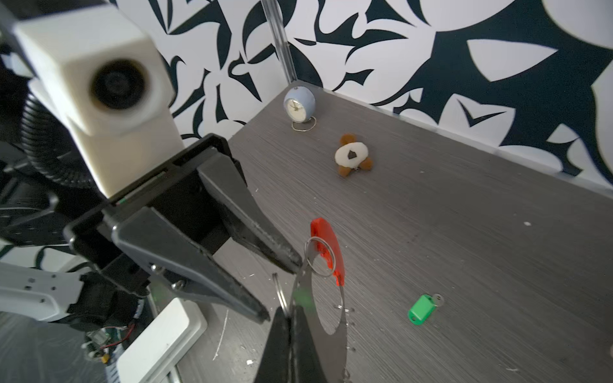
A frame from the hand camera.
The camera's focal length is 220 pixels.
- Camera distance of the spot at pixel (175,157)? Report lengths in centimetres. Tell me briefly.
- Depth: 13.6 centimeters.
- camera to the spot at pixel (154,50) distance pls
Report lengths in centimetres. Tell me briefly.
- Maybe 8.0 centimeters.
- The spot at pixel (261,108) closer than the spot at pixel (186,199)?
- Nope
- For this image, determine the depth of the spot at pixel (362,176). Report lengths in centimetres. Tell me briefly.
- Maybe 51.1 centimeters.
